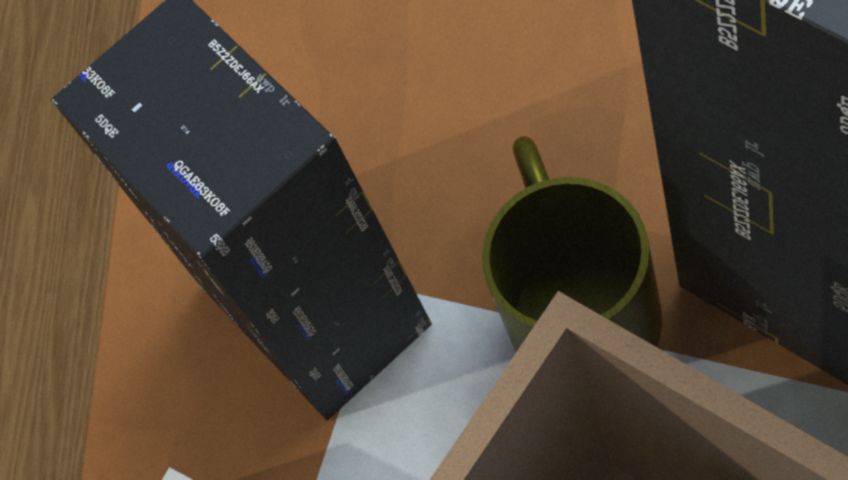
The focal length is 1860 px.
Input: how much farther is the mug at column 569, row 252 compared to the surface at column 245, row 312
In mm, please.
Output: 124
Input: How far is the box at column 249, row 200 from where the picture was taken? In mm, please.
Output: 650
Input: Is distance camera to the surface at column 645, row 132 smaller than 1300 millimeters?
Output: Yes
